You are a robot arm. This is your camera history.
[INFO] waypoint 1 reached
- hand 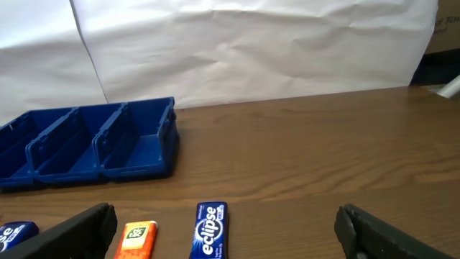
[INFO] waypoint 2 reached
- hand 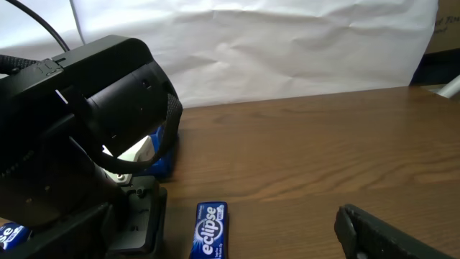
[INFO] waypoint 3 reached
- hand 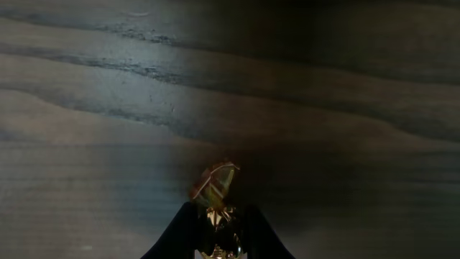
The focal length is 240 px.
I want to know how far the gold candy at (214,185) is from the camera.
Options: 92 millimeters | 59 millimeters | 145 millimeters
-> 92 millimeters
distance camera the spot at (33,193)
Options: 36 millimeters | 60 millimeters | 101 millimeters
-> 101 millimeters
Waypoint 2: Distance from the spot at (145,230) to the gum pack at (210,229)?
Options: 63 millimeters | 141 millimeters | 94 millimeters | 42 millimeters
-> 94 millimeters
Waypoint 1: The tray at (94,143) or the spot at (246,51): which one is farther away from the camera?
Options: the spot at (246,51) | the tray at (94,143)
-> the spot at (246,51)
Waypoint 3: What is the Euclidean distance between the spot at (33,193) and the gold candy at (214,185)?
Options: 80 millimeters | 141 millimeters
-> 80 millimeters
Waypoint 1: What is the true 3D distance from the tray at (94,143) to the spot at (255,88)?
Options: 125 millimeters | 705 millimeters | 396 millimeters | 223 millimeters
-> 396 millimeters
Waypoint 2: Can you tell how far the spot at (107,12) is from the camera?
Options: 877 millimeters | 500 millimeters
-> 500 millimeters
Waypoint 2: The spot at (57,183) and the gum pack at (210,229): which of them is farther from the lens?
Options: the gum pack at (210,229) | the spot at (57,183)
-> the gum pack at (210,229)
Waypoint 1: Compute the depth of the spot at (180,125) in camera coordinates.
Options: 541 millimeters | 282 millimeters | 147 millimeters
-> 541 millimeters
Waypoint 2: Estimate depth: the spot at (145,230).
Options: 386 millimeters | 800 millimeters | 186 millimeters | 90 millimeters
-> 186 millimeters
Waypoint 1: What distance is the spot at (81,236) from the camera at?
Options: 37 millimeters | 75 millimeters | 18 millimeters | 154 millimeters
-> 75 millimeters
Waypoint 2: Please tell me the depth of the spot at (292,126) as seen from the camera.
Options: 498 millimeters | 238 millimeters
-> 498 millimeters
